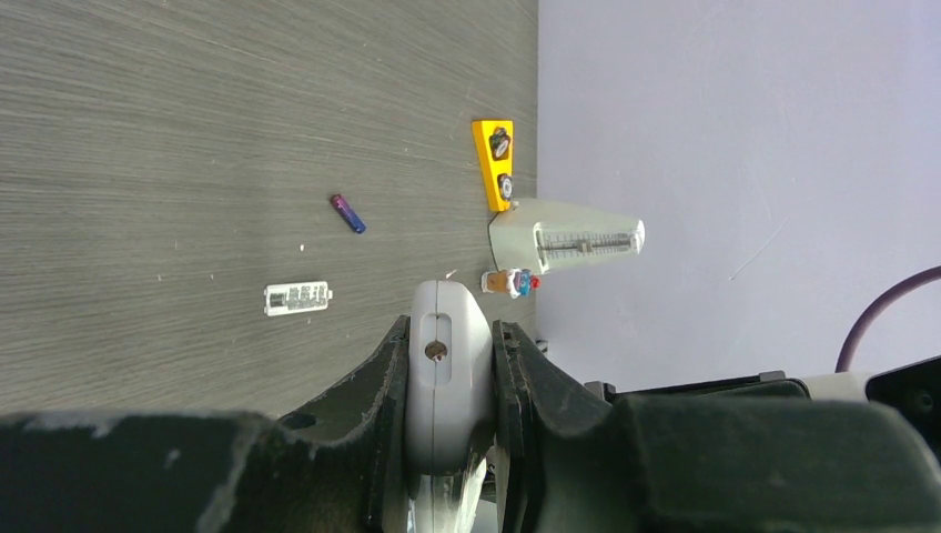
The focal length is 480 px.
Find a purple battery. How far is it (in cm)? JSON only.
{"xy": [337, 200], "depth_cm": 42.1}
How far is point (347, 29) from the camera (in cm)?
43.2
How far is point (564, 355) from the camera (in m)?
0.882
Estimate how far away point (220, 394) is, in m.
0.336
